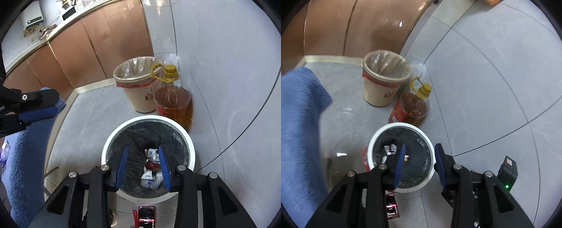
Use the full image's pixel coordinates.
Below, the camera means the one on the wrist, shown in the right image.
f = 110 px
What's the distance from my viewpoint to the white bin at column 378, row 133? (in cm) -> 32.9cm
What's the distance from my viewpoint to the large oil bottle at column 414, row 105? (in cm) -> 51.0cm
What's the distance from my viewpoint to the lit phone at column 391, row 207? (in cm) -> 40.4cm
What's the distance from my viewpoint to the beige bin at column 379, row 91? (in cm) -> 52.8cm
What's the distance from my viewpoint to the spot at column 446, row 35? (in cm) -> 47.0cm
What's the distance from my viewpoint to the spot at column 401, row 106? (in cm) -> 48.9cm
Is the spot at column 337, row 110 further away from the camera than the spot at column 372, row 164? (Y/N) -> Y
